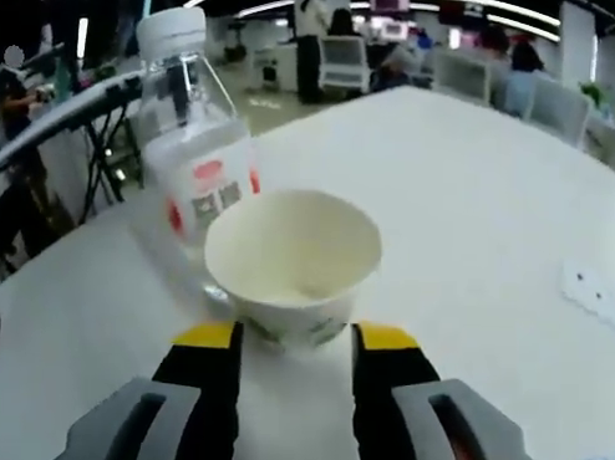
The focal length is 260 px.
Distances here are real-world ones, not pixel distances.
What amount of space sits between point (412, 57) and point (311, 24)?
1.17m

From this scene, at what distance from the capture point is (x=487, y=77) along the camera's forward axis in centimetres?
117.1

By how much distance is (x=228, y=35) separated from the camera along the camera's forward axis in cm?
391.4

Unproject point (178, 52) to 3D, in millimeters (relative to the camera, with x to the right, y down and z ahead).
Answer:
(-53, -73, 81)

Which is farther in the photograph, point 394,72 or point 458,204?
point 394,72

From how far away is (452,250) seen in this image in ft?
0.67

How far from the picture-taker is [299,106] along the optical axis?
3026mm

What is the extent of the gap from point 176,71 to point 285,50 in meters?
4.09

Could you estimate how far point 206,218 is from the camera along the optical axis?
0.382ft

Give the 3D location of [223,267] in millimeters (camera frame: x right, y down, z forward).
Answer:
(-37, 17, 111)

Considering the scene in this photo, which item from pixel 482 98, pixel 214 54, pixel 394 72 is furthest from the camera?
pixel 214 54

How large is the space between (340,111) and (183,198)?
1.494ft

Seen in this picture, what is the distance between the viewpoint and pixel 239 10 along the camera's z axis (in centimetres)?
371.9

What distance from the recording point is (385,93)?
611 mm

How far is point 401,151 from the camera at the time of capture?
345mm

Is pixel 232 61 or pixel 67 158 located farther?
pixel 232 61

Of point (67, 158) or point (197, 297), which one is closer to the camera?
point (197, 297)

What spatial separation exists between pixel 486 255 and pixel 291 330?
190 millimetres

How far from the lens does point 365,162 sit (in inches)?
12.62

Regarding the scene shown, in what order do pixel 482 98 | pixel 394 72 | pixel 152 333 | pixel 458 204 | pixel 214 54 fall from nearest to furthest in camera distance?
pixel 152 333 < pixel 458 204 < pixel 482 98 < pixel 394 72 < pixel 214 54

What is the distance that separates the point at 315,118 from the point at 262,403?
1.479 feet

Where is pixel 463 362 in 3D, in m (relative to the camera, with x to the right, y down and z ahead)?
(0.100, 0.086, 0.131)

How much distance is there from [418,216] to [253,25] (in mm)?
5392
